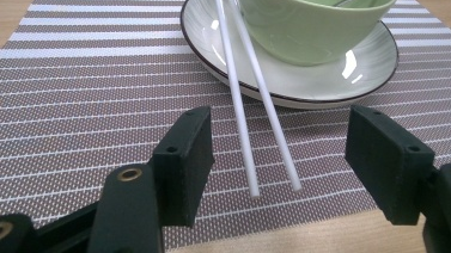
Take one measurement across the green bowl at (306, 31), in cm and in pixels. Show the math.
True size ≈ 9.3 cm
Edge pixels: (244, 16), (382, 16)
Apparent size = 382 - 244 = 138 px
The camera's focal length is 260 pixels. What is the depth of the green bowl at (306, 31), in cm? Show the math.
Distance = focal length * true size / apparent size = 260 * 9.3 / 138 = 17.5 cm
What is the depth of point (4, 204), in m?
0.130
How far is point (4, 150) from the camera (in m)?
0.148
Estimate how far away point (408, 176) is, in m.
0.073
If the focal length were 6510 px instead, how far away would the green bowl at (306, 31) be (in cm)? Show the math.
Distance = focal length * true size / apparent size = 6510 * 9.3 / 138 = 438.7 cm
